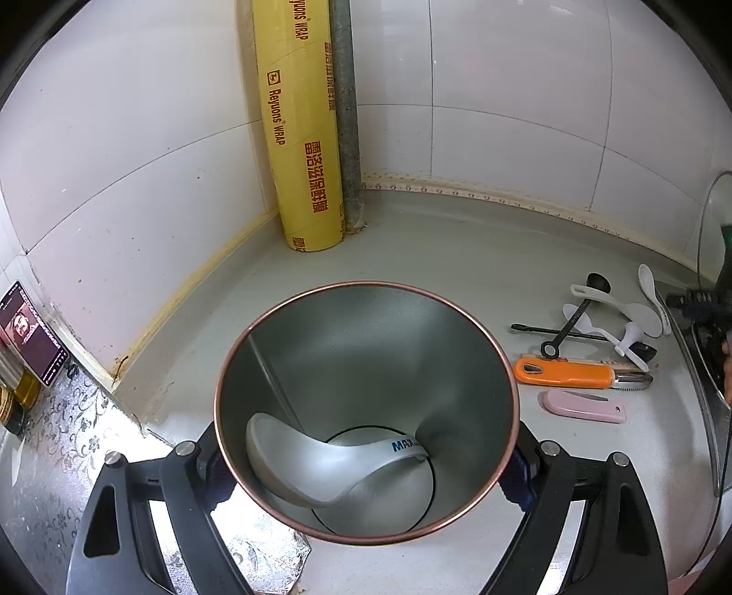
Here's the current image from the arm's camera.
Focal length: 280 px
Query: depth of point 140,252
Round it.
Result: About 18 centimeters
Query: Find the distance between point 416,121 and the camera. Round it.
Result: About 35 centimeters
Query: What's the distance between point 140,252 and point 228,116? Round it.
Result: About 18 centimeters
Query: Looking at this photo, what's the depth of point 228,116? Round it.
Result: About 23 centimeters
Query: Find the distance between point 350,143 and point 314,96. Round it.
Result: About 9 centimeters
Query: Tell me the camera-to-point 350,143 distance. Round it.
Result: About 32 centimeters
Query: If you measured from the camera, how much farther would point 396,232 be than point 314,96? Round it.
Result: About 17 centimeters
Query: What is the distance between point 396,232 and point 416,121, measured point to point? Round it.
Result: About 19 centimeters
